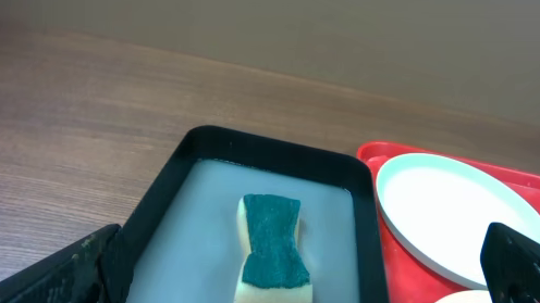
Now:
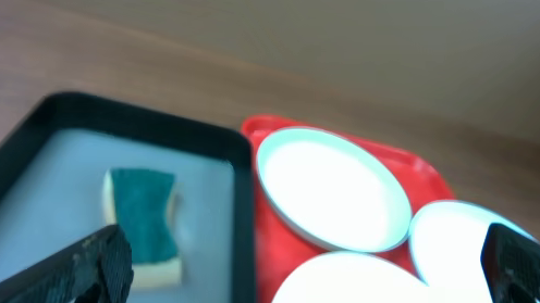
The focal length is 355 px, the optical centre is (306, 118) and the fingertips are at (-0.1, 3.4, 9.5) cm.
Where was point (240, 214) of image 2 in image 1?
[362, 243]
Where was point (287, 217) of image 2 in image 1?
[414, 248]
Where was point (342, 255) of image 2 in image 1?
[482, 295]
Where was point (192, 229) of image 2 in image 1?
[318, 256]
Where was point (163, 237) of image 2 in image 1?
[295, 262]
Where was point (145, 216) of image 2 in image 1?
[277, 241]
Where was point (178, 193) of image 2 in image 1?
[302, 220]
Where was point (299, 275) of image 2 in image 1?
out of view
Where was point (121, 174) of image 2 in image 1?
[252, 200]
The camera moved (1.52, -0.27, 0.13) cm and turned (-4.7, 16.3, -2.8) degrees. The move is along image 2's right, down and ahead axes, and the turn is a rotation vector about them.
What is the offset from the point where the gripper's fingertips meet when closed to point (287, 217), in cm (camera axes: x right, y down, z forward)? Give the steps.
Same point in image 1: (414, 248)
Lens distortion: small
Without the rotation = (414, 248) rotated by (4.7, -16.3, 2.8) degrees = (303, 214)
Shift in x = 303 - 287 = 16 px
Pixels from centre = 303 - 306 = -3 px
Depth = (focal length * move right - pixels from centre * move ahead) / shift = (355 * 1.52 - (-3) * 0.13) / 16 = (539.6 - (-0.39)) / 16 = 539.99 / 16 = 33.7 cm
Right of the camera: about -1.8 cm
Down from the camera: about 9.6 cm
From the fingertips = (right, down, depth) - fingertips = (-1.8, 9.6, 33.7) - (-0.1, 3.4, 9.5) = (-1.7, 6.2, 24.2) cm
Between the fingers? no
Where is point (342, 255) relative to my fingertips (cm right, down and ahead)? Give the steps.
Same point in image 1: (482, 295)
Lens distortion: small, but the parallax is too slight for a reliable depth
Depth by eye: about 31.9 cm
Right of the camera: about 3.2 cm
Down from the camera: about 12.5 cm
From the fingertips = (right, down, depth) - fingertips = (3.2, 12.5, 31.9) - (-0.1, 3.4, 9.5) = (3.3, 9.1, 22.4) cm
Between the fingers? no
